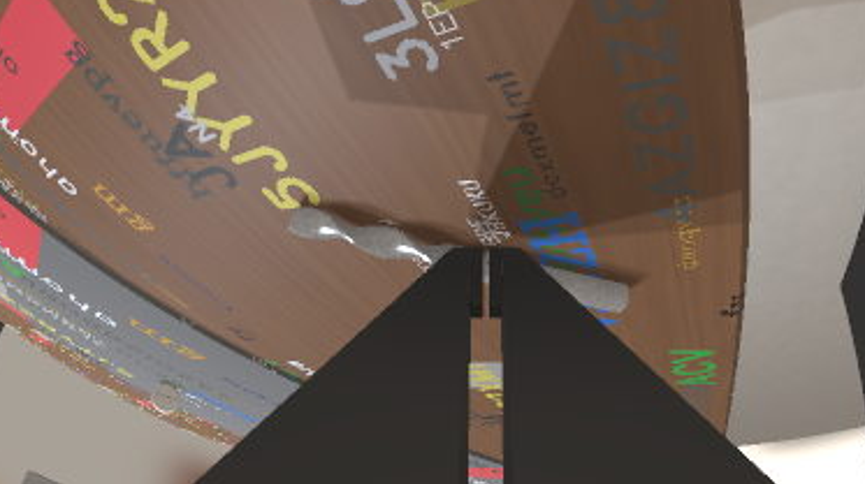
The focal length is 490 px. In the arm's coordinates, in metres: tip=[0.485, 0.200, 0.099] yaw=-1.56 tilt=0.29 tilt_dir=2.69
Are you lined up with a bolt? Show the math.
Bolt: pixel (165, 397)
Where the gripper would land: (489, 236)
Gap right in the picture ≈ -0.244 m
Gap up in the picture ≈ -0.242 m
Picture right, in the arm's axes = (cos(yaw), sin(yaw)) = (cos(-1.56), sin(-1.56)) = (0.011, -1.000)
Picture up, in the arm's axes = (-sin(yaw), cos(yaw)) = (1.000, 0.011)
Move = gap right × picture right + gap up × picture up = -0.244 × (0.011, -1.000) + (-0.242) × (1.000, 0.011) = (-0.245, 0.241) m
Goal = tip + move = (0.485, 0.200) + (-0.245, 0.241) = (0.240, 0.441) m
Distance to move = √((-0.245)² + 0.241²) = 0.344 m
Lined up (within 0.02 m)? 0.344 ≥ 0.02, so no
